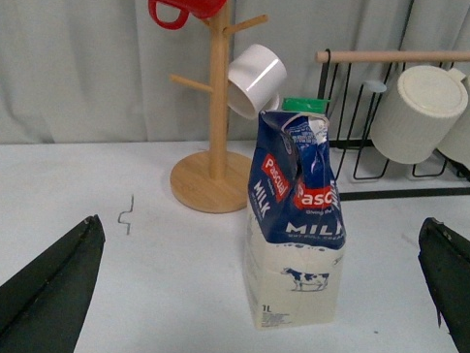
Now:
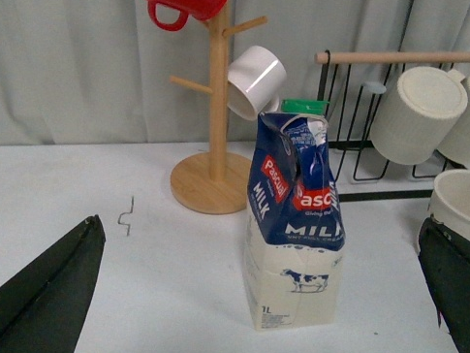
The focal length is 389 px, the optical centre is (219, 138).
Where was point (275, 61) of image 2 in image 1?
[276, 60]
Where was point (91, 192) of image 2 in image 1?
[91, 191]
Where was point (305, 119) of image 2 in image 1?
[306, 118]
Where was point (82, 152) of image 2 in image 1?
[82, 151]
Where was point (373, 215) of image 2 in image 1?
[373, 214]
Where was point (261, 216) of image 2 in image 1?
[261, 215]
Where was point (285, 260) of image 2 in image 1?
[286, 259]
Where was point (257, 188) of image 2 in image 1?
[257, 187]
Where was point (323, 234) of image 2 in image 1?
[323, 232]
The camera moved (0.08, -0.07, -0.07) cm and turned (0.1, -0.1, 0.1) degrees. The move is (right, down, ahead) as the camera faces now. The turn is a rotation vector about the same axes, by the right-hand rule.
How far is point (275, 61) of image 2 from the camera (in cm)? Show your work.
Match in image 1: (276, 60)
Lens distortion: small
Corrected for the turn = (276, 60) rotated by (-0.1, 0.1, -0.1) degrees = (277, 61)
Disparity in x = 277 - 275 = 2 px, too small to triangulate
Depth ~ 46.9 cm
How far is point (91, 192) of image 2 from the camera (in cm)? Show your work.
Match in image 1: (91, 191)
Lens distortion: small
Corrected for the turn = (91, 191) rotated by (-0.1, 0.1, -0.1) degrees = (92, 192)
Disparity in x = 92 - 91 = 1 px, too small to triangulate
Depth ~ 50.9 cm
